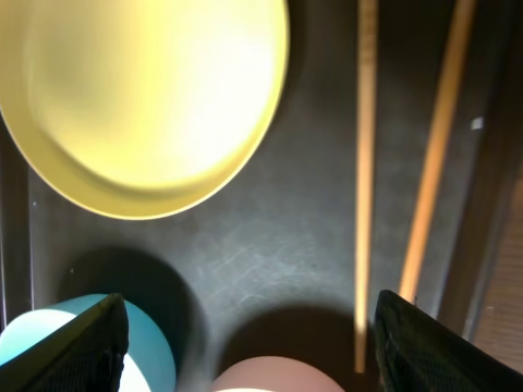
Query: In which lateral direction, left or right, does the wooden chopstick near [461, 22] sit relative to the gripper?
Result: right
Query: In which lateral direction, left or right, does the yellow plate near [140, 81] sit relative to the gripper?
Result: left
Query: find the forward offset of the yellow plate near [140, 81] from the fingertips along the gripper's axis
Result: 5.8 in
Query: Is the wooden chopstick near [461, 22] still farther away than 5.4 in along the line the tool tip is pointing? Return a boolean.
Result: false
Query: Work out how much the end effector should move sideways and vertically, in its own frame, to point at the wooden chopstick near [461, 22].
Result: 3.9 in to the right; 3.0 in up
